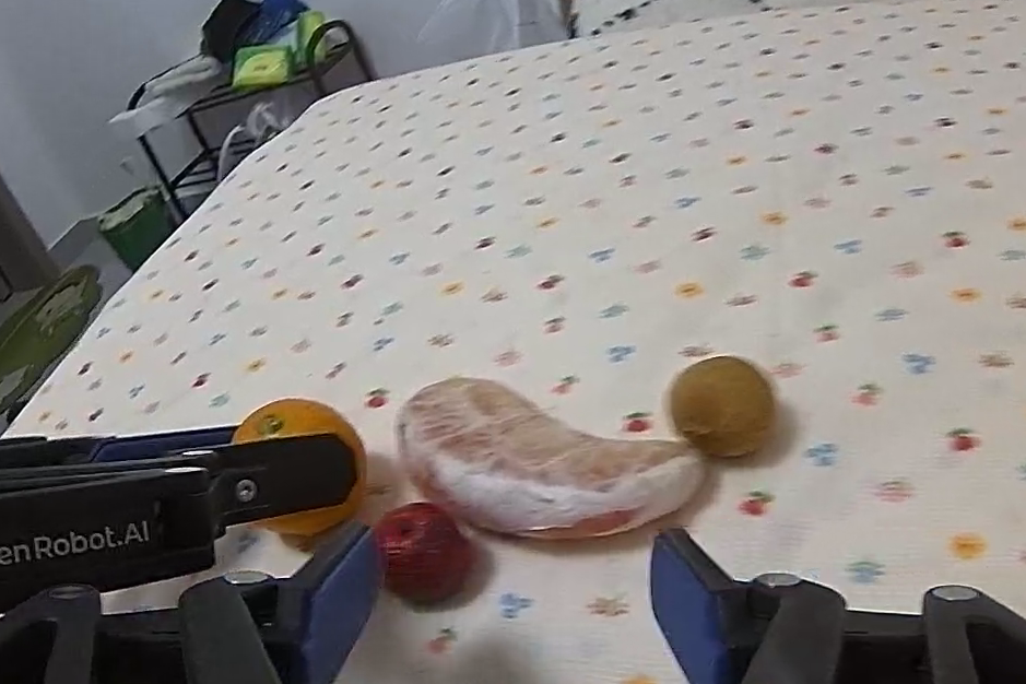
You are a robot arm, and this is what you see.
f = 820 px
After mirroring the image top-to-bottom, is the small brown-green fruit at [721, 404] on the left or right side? right
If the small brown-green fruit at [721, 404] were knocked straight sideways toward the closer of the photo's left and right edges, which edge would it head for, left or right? right
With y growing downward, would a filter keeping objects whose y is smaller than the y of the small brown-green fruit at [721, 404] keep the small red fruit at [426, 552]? no
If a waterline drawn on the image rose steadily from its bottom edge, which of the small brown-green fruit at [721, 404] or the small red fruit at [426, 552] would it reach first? the small red fruit
